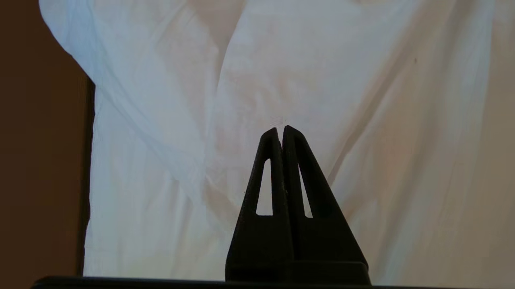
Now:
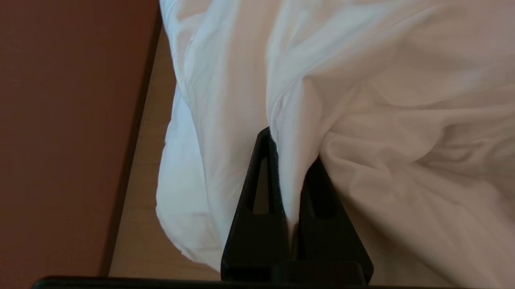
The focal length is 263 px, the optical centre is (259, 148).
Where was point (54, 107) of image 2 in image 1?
out of view
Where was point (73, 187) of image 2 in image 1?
[17, 255]
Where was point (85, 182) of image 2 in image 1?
[32, 245]
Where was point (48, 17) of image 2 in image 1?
out of view
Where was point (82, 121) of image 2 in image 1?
[15, 182]
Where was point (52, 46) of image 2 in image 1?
out of view
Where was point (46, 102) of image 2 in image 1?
out of view
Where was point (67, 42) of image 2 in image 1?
out of view
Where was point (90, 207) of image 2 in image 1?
[43, 269]
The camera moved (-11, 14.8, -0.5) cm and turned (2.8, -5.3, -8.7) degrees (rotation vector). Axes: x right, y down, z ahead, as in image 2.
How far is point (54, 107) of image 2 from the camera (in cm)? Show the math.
Same point in image 1: out of view, so can't triangulate
Depth by eye: about 91.8 cm
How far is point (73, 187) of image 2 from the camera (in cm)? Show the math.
Same point in image 1: (17, 255)
Lens distortion: small
Corrected for the turn = (17, 255) rotated by (-2.8, 5.3, 8.7) degrees = (42, 227)
Parallax in y = 227 - 187 = 40 px
Pixels from centre = 227 - 148 = 79 px
Depth = (focal length * move down - pixels from centre * move ahead) / parallax = (263 * 14.8 - 79 * (-0.5)) / 40 = (3892.4 - (-39.5)) / 40 = 3931.9 / 40 = 98.3 cm
